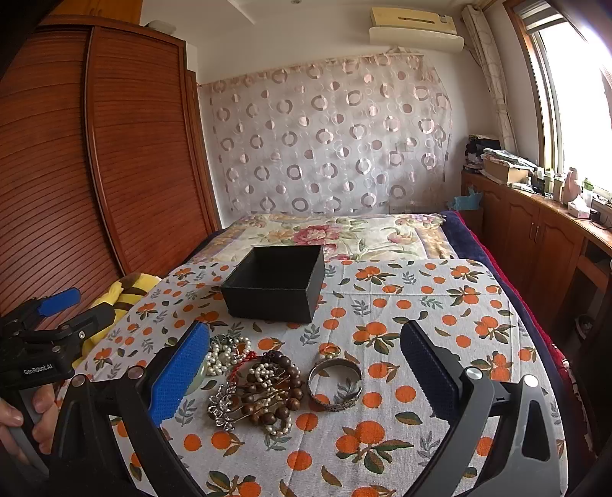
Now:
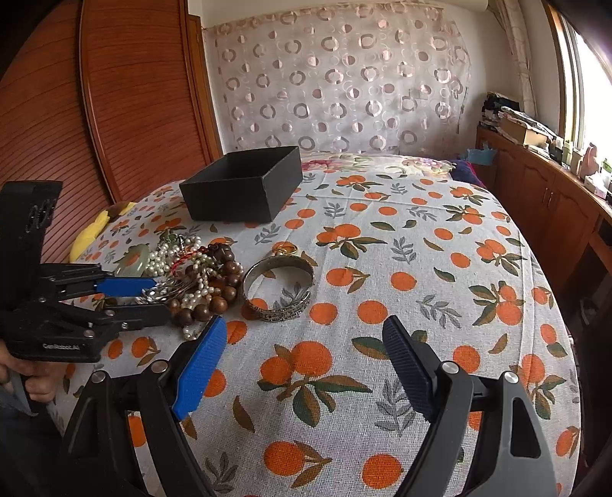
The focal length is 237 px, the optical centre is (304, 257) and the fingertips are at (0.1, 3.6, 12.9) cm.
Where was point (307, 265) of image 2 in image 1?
[352, 364]
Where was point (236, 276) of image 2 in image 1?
[298, 378]
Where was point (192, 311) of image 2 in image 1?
[274, 413]
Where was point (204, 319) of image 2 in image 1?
[283, 416]
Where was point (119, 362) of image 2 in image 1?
[201, 453]
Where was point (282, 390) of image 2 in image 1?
[355, 456]
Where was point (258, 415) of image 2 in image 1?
[342, 475]
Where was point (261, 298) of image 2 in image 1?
[322, 393]
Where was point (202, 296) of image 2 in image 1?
[272, 398]
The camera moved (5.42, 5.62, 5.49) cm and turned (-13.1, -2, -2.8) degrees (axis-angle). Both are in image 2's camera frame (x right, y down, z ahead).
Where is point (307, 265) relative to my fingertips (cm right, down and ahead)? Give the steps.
Match in image 1: (352, 364)
Lens distortion: too large to triangulate
Depth ≈ 19.5 cm
Right of the camera = (x - centre x) * depth / focal length = (307 - 304) * 19.5 / 237 = 0.2 cm
Down from the camera = (y - centre y) * depth / focal length = (265 - 257) * 19.5 / 237 = 0.7 cm
Offset = (right, down, depth) - fingertips = (0.2, 0.7, 19.5) - (0.1, 3.6, 12.9) = (0.1, -2.9, 6.6) cm
Between the fingers? no
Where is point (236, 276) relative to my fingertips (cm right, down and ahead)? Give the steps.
Match in image 1: (298, 378)
Lens distortion: small
With the camera's turn undone = (298, 378) rotated by (13.1, 2, 2.8) degrees = (302, 316)
Parallax in x = 302 - 236 = 66 px
Pixels from centre = 302 - 304 = -2 px
Depth = (focal length * move right - pixels from centre * move ahead) / parallax = (237 * 5.42 - (-2) * 5.49) / 66 = (1284.54 - (-10.98)) / 66 = 1295.52 / 66 = 19.6 cm
Right of the camera ≈ -5.8 cm
Down from the camera ≈ 1.6 cm
Offset = (right, down, depth) - fingertips = (-5.8, 1.6, 19.6) - (0.1, 3.6, 12.9) = (-5.9, -2.0, 6.7) cm
Between the fingers? no
